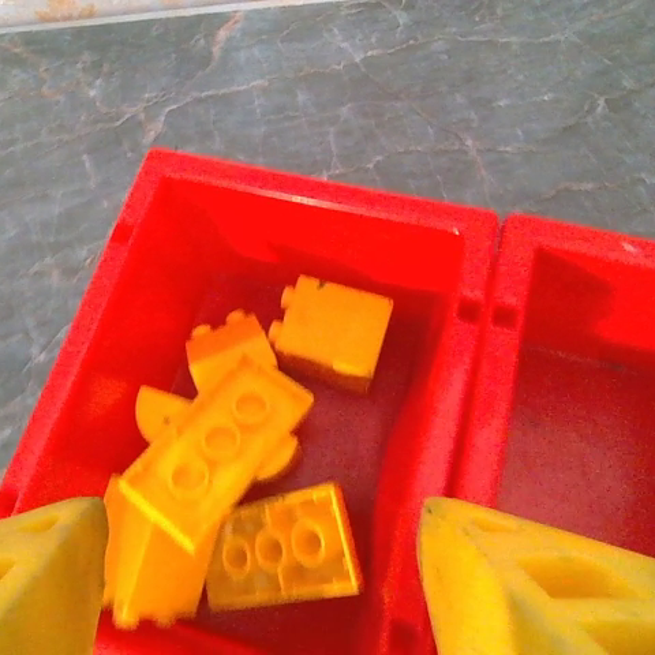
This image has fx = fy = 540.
What's the distance from my viewpoint to the bright red three-part plastic tray @ (534, 381)?
a: 0.33 m
b: 0.22 m
Answer: b
If I'm looking through this camera, how far away is the yellow brick @ (285, 546)?
a: 0.04 m
b: 0.38 m
c: 0.09 m
d: 0.18 m
Answer: d
Is the breadth of the yellow brick @ (285, 546) smaller than 0.048 m?
a: No
b: Yes
Answer: b
